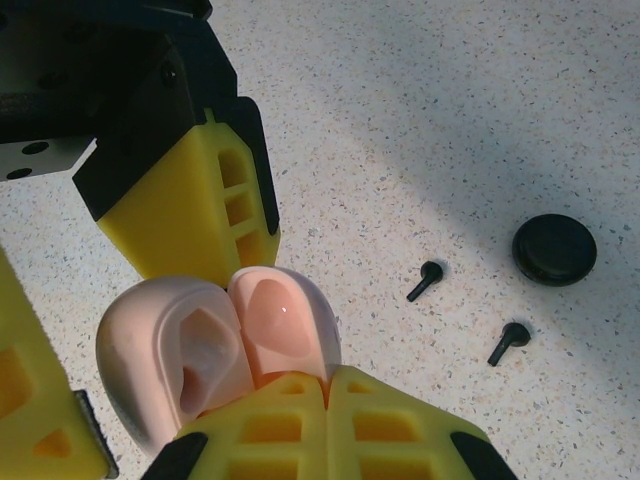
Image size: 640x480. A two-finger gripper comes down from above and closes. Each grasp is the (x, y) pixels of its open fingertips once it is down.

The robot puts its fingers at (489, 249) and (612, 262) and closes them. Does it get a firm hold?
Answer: Yes

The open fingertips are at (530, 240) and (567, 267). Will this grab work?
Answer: No

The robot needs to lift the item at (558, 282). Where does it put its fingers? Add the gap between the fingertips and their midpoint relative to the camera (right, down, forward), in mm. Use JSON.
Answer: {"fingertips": [[504, 221], [597, 289]], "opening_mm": 71, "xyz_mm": [154, 6, 264]}

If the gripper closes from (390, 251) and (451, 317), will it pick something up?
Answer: Yes

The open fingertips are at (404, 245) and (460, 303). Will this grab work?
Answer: Yes

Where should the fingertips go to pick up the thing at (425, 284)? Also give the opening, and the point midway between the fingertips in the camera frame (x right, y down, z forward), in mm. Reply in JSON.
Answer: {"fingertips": [[408, 258], [439, 301]], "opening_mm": 38, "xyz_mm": [73, 25, 279]}

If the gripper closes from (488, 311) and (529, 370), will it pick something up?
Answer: Yes

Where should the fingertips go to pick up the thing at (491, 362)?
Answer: [[484, 318], [524, 370]]

